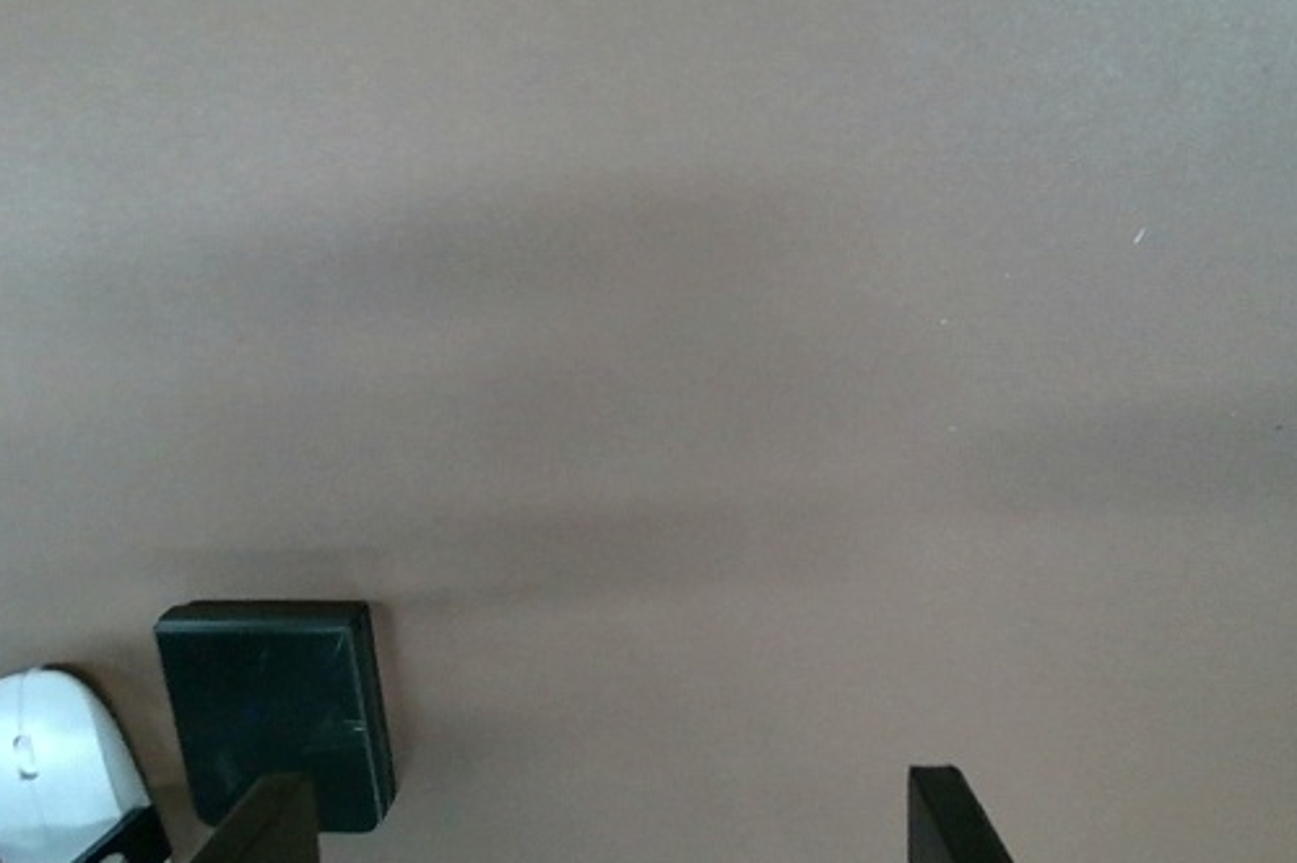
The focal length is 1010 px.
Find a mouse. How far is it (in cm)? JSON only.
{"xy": [53, 768], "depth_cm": 35.8}
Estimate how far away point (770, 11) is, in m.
0.28
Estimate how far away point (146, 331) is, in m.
0.33
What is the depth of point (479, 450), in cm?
32.2
